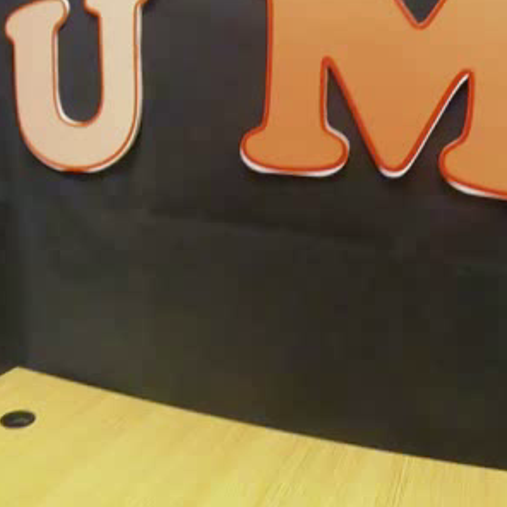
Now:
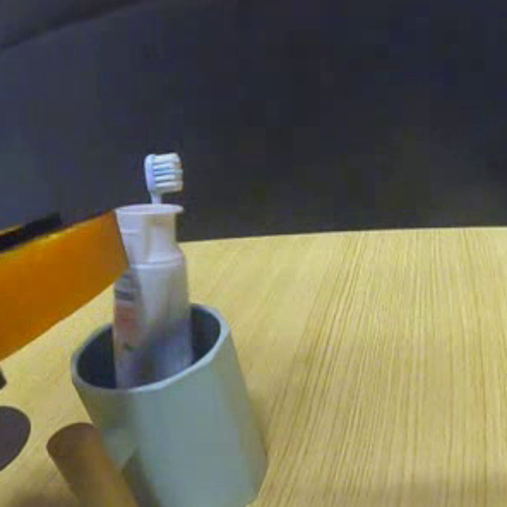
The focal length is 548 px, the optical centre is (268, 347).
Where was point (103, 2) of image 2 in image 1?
[261, 217]
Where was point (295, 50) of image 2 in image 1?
[408, 317]
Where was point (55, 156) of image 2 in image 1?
[170, 324]
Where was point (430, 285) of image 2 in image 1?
out of view
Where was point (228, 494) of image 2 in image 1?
out of view
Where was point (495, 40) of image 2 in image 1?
out of view
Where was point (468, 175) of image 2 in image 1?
[500, 433]
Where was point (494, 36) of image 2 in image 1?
out of view
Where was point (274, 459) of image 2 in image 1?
out of view
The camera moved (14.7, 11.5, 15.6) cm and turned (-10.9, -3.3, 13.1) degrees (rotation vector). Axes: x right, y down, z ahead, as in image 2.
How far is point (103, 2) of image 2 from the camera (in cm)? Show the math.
In image 1: (261, 217)
Lens distortion: too large to triangulate
Depth by eye ~ 44.2 cm
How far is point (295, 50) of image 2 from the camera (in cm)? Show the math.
In image 1: (408, 317)
Lens distortion: too large to triangulate
Depth by eye ~ 43.5 cm
